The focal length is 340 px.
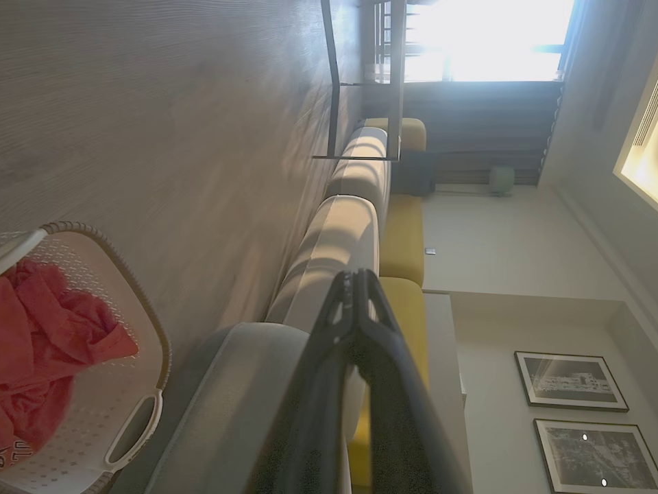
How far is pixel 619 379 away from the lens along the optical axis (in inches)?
91.74

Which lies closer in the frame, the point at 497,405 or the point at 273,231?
the point at 273,231

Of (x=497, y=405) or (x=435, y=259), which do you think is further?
(x=435, y=259)

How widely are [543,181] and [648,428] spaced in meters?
2.748

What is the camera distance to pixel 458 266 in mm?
2922

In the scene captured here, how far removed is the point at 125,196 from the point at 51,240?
0.251 metres

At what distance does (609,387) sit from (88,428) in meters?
3.117

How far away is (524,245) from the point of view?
3109mm

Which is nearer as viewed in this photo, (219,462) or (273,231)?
(219,462)

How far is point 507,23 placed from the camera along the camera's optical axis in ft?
10.417

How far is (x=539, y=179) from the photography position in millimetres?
3779

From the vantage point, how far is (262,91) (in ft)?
3.767

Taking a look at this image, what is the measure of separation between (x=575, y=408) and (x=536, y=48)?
3480 millimetres

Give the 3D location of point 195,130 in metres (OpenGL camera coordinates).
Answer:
(-0.317, 0.279, -0.815)

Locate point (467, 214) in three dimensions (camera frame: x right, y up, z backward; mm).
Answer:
(1549, 369, -3590)

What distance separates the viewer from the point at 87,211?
55.5 centimetres

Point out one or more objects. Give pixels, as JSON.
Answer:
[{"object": "bright window", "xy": [489, 41]}]

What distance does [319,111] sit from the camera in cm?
188.7
